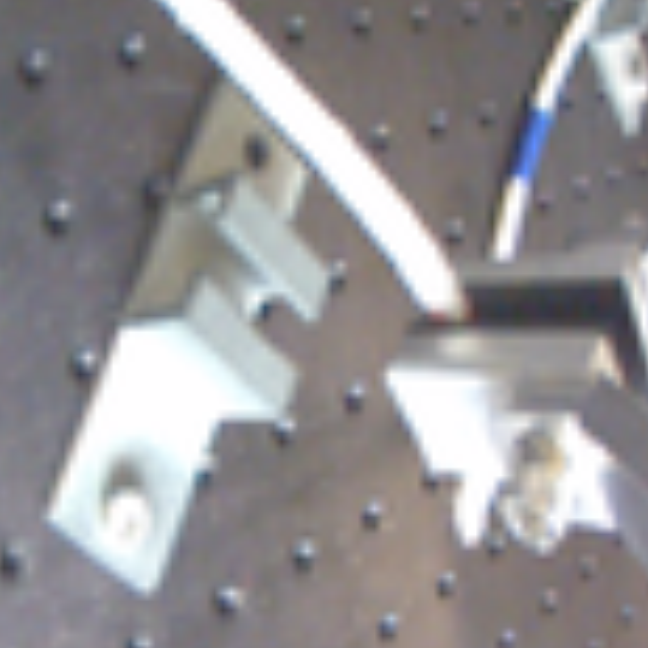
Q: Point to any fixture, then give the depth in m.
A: (189, 349), 0.175 metres
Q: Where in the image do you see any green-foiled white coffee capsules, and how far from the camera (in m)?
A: not in frame
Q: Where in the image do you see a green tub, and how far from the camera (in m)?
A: not in this picture
